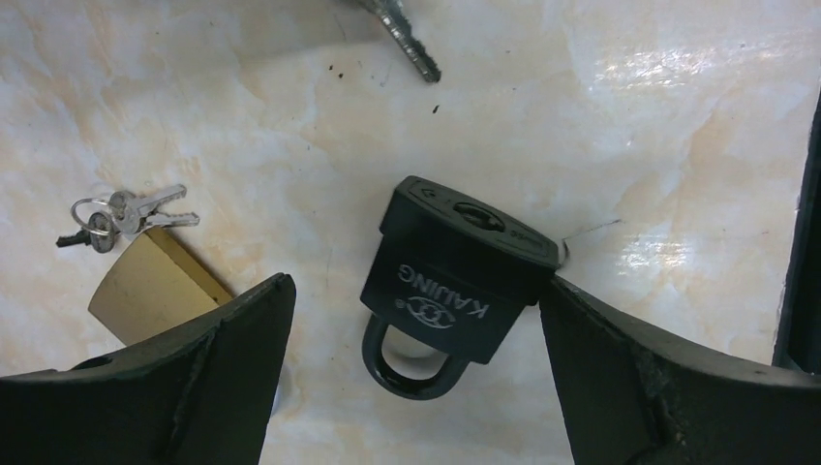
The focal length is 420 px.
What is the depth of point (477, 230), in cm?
12.9
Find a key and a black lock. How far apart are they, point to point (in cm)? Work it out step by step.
Key: at (400, 26), depth ≈ 13.6 cm
Black lock: at (463, 268), depth ≈ 13.0 cm
Offset in the image plane ≈ 8.1 cm
Depth offset = 13.6 − 13.0 = 0.6 cm
Distance = √(offset in the image plane² + depth offset²) = √(8.1² + 0.6²) = 8.1 cm
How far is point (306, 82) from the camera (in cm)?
15.1
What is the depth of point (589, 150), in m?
0.14
